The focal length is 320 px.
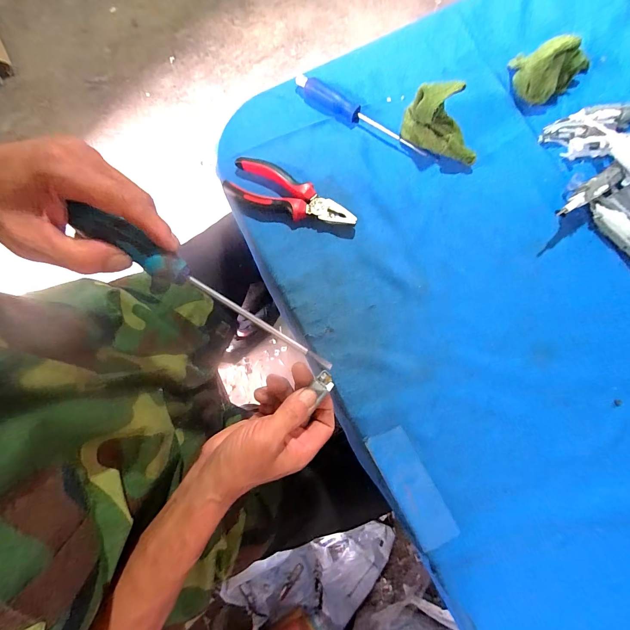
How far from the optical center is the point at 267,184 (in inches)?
15.22

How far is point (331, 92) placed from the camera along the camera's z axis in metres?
0.406

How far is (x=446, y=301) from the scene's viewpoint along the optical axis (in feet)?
1.179

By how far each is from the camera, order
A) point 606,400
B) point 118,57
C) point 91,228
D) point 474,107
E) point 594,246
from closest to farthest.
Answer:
point 91,228 → point 606,400 → point 594,246 → point 474,107 → point 118,57

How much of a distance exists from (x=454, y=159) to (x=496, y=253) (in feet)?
0.408

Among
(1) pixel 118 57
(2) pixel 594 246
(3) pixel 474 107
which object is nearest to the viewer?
(2) pixel 594 246

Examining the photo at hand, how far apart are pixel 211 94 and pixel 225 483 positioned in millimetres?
1354

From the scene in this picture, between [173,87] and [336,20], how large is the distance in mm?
688

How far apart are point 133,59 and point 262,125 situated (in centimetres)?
125.8

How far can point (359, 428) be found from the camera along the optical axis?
33.2 cm

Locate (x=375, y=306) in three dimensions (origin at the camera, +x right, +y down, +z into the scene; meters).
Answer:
(0.067, -0.009, 0.358)

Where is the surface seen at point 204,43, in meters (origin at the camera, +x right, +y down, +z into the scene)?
(-0.408, -1.000, 1.181)

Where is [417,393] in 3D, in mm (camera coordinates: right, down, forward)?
(107, 82, 336)

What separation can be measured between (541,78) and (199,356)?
579 millimetres

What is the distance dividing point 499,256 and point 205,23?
4.991ft

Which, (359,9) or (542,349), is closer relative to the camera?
(542,349)

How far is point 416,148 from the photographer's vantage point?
39.1 centimetres

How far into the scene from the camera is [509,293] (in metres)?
0.361

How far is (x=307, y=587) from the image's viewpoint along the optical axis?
2.718ft

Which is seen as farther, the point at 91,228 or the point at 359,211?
the point at 359,211

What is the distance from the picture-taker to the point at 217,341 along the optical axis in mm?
525

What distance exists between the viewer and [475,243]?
0.375 metres

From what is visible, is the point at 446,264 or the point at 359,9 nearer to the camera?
the point at 446,264
